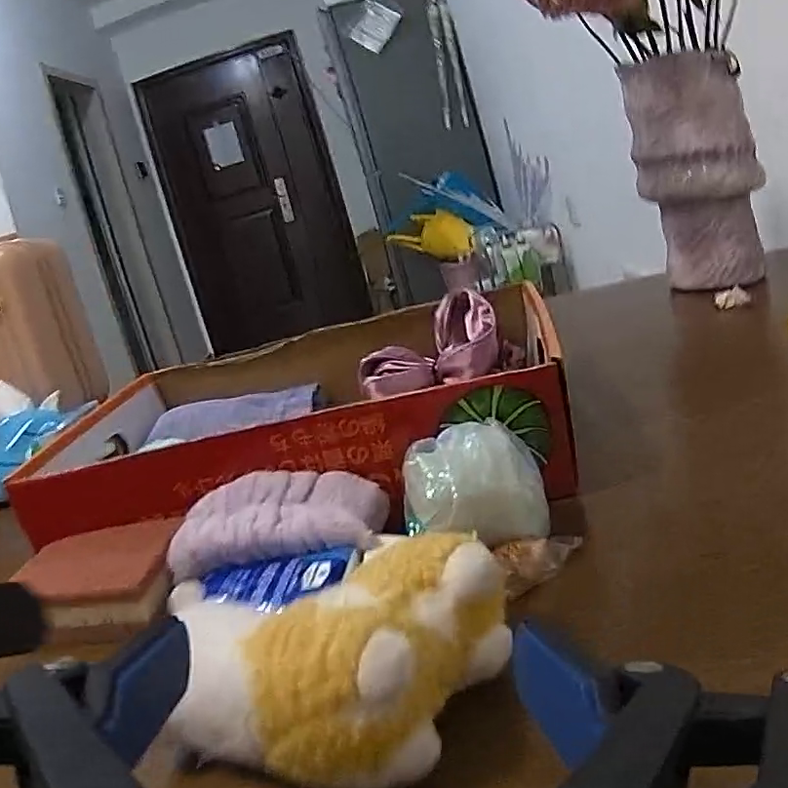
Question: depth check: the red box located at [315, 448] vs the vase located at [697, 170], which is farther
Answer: the vase

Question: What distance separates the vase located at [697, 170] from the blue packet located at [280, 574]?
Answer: 56.4cm

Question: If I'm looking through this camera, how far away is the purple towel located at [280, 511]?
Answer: 34.0cm

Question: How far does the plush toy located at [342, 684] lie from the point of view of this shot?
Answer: 19.4cm

